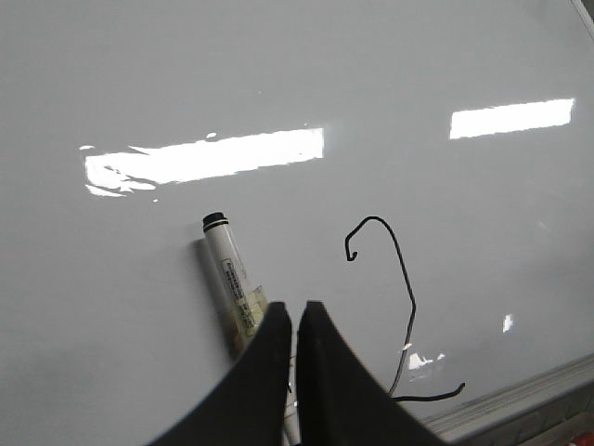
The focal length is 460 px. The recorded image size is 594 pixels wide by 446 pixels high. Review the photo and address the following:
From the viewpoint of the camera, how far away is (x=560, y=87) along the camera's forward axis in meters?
0.505

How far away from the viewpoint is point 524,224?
402mm

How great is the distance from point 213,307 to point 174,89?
15.2cm

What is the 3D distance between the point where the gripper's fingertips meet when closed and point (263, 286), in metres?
0.176

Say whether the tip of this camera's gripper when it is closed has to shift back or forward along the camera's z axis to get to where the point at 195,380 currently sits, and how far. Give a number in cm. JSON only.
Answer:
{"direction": "forward", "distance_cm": 13.8}

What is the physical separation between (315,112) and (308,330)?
0.280m

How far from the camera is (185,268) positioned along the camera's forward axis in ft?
0.902

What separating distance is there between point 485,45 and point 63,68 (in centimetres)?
40.0

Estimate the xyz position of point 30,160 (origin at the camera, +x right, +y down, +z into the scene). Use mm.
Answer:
(-155, -26, 268)

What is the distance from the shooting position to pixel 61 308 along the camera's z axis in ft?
0.805

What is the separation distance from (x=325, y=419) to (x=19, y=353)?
0.725 ft

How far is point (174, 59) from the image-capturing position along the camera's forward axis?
0.329m

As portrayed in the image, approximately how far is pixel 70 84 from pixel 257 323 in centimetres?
19.2

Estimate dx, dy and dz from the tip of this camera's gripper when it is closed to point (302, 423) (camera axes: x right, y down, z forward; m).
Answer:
(0.001, 0.016, -0.012)

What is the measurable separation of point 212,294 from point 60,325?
0.080m

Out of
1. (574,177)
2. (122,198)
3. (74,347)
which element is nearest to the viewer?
(74,347)

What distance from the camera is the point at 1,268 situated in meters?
0.243

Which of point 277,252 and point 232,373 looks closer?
point 232,373

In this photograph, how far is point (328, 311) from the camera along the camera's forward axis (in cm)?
30.0

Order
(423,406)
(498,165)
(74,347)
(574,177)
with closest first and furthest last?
(74,347)
(423,406)
(498,165)
(574,177)

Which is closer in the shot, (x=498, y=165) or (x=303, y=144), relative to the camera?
(x=303, y=144)

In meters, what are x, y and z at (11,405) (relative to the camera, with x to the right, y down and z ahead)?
(-0.138, 0.097, 0.223)

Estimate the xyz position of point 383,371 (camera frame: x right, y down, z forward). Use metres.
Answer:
(0.056, 0.108, 0.300)

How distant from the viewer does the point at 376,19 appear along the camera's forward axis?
0.428 m

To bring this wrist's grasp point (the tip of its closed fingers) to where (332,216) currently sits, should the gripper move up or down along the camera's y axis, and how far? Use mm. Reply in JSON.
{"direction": "up", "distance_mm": 25}

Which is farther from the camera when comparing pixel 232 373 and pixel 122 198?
pixel 122 198

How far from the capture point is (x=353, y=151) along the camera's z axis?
359 millimetres
